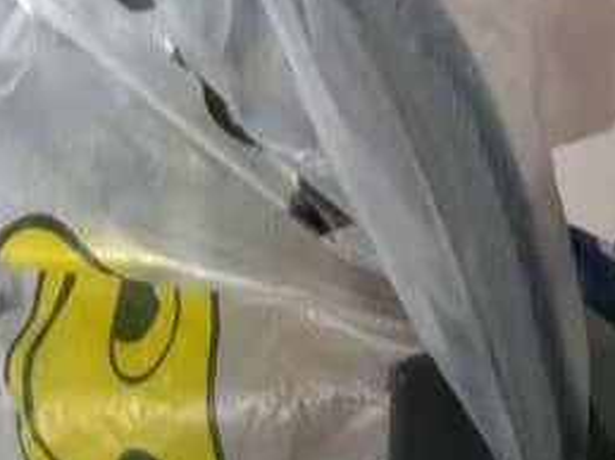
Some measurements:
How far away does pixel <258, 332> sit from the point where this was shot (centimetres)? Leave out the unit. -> 15.2
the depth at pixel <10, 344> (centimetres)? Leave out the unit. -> 17.7
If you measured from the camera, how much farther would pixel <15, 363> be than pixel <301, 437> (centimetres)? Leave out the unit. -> 2.4
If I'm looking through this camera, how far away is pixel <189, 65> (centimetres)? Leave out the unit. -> 13.6
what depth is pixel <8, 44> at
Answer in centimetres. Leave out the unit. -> 16.6
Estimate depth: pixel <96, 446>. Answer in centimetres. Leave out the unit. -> 16.8
